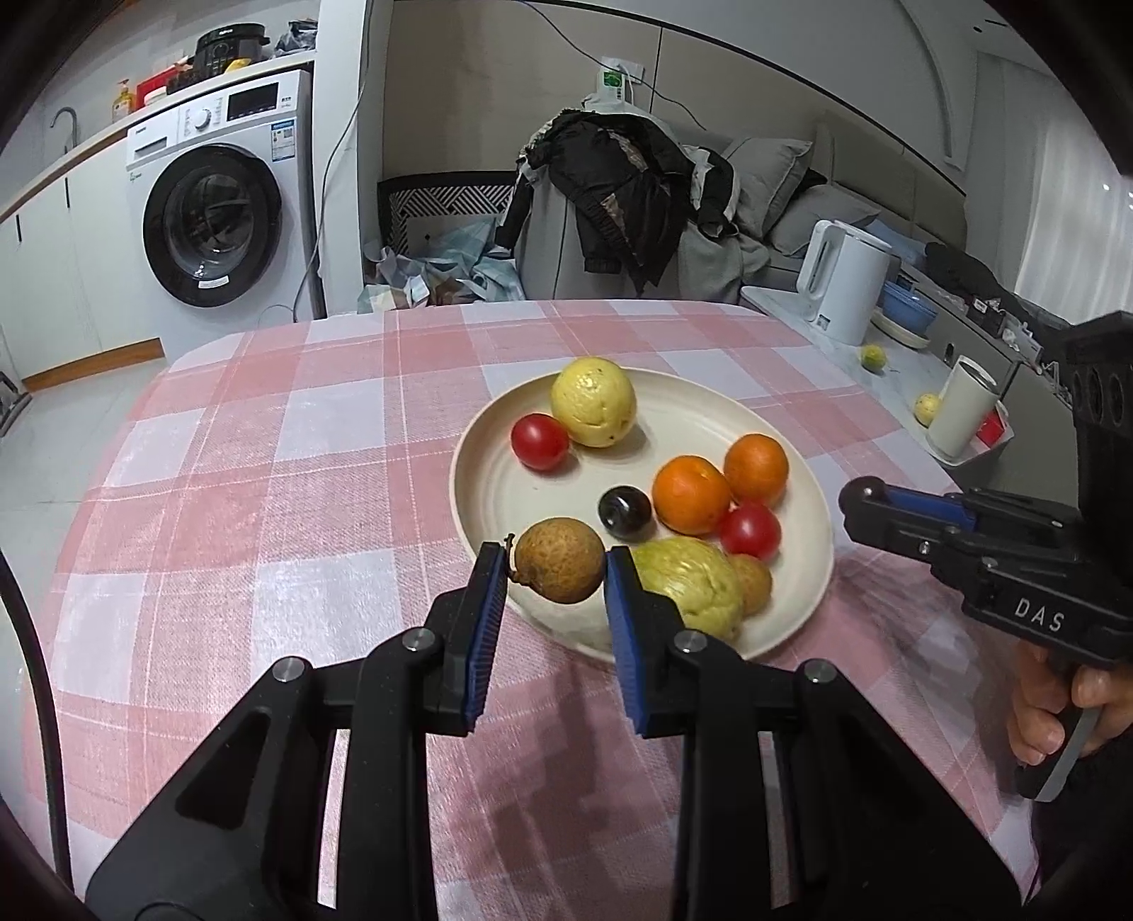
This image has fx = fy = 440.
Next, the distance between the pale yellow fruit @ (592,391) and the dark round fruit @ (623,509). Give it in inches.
2.6 inches.

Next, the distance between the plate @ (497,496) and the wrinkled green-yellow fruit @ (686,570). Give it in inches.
4.2 inches.

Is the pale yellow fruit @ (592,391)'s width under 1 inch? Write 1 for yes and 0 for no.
0

